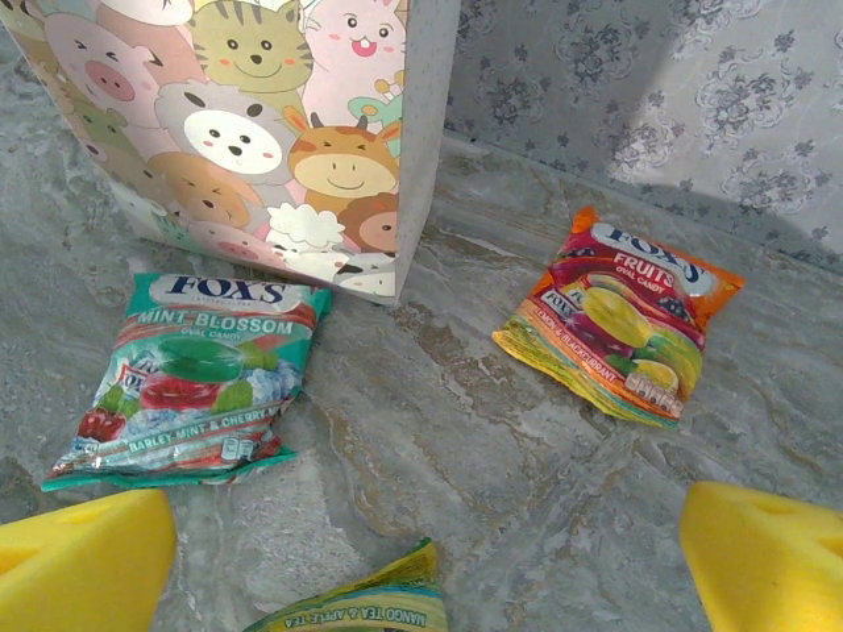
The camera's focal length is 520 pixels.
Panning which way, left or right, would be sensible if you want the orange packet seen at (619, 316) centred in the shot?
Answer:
right
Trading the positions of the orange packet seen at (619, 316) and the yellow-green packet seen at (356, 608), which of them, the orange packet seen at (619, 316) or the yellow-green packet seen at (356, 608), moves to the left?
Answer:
the orange packet
